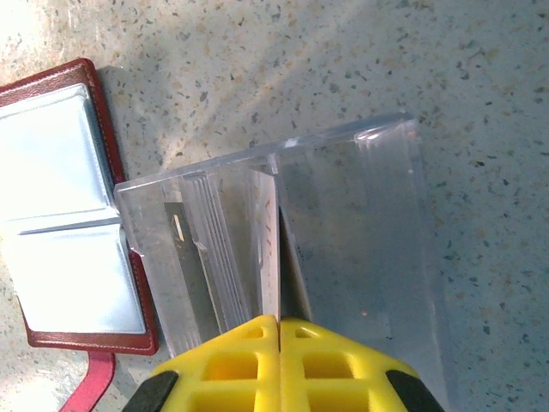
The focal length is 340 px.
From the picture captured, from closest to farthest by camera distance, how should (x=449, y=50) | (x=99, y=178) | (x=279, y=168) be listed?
1. (x=449, y=50)
2. (x=279, y=168)
3. (x=99, y=178)

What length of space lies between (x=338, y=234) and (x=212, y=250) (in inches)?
2.28

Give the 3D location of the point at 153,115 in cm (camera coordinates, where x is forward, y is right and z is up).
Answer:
(16.0, -5.9, 4.5)

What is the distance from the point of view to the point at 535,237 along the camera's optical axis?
0.386 ft

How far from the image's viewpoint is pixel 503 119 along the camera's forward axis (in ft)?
0.373

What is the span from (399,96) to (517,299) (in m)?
0.087

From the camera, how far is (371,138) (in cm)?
12.9

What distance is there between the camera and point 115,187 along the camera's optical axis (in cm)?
17.1

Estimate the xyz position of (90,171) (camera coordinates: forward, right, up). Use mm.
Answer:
(166, -92, 19)

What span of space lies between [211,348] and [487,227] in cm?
10.7

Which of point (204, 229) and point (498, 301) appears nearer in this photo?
point (498, 301)

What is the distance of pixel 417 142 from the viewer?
0.406ft

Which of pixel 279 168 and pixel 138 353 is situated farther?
pixel 138 353

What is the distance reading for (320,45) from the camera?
0.422ft

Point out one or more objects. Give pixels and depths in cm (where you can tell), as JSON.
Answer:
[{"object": "dark credit card", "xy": [196, 277], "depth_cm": 16.2}, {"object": "thin credit card", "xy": [273, 250]}, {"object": "clear plastic stand", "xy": [360, 223]}]

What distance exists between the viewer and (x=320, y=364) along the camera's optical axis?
0.071m

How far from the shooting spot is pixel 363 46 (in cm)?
12.4

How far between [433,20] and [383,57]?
0.064 feet
